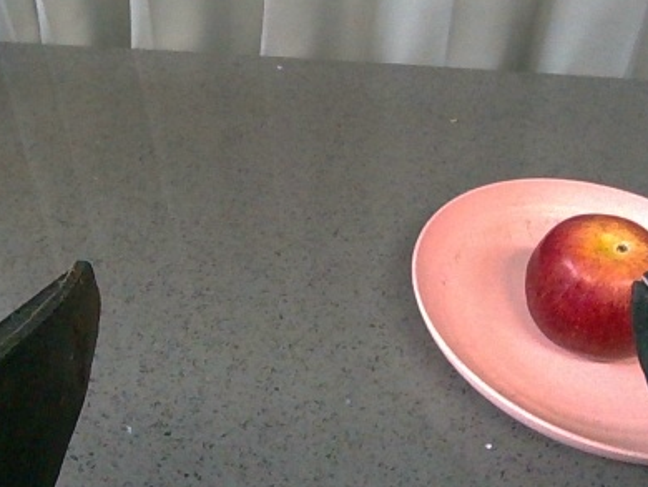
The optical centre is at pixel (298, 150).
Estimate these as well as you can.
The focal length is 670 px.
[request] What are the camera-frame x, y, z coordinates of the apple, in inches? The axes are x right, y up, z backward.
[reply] 6.1, -2.4, -14.0
